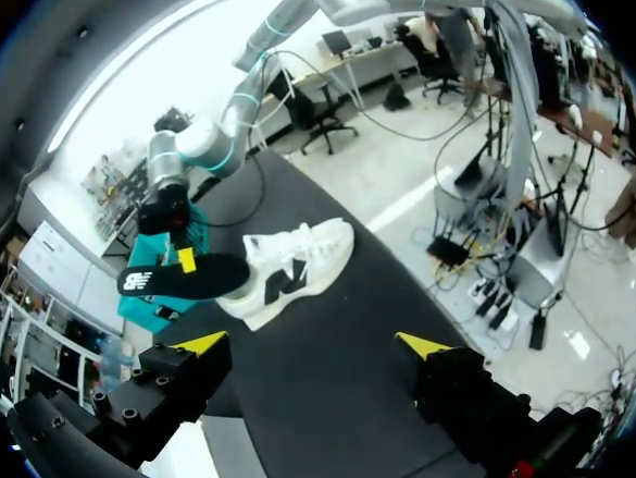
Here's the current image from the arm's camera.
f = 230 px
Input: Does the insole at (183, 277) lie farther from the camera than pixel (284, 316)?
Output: Nope.
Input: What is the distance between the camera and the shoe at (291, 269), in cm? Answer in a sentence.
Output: Relative to the camera, the shoe at (291, 269) sits at a depth of 39.2 centimetres.
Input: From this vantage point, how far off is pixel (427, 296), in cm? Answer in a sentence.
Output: The estimated depth of pixel (427, 296) from the camera is 33.1 centimetres.
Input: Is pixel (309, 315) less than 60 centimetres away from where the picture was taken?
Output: Yep.
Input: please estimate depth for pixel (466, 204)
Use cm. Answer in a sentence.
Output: Pixel (466, 204) lies at roughly 89.2 centimetres from the camera.
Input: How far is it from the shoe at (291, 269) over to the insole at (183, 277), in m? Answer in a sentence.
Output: The 3D distance between the shoe at (291, 269) and the insole at (183, 277) comes to 0.193 metres.
